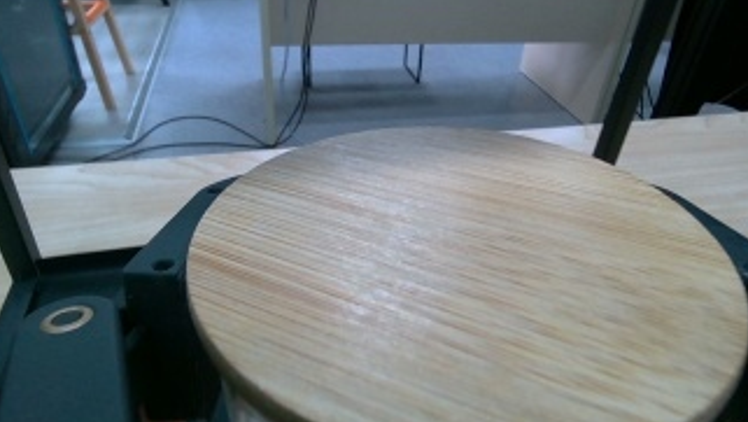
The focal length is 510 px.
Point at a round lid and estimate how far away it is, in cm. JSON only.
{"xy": [464, 297], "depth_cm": 6.6}
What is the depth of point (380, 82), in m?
2.089
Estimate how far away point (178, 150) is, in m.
1.564
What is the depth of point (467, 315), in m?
0.063
